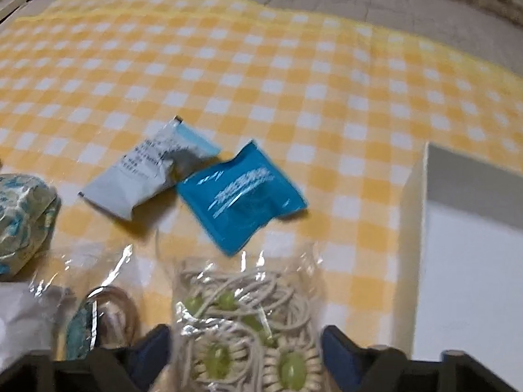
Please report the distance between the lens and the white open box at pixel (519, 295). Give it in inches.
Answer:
7.2 inches.
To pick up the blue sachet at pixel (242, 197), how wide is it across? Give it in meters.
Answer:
0.064 meters.
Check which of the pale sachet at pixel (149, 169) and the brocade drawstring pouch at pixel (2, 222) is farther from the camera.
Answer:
The pale sachet.
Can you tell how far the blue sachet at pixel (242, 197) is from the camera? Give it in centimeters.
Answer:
21.3 centimeters.
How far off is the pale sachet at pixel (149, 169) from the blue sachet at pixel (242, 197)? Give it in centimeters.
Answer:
6.5 centimeters.
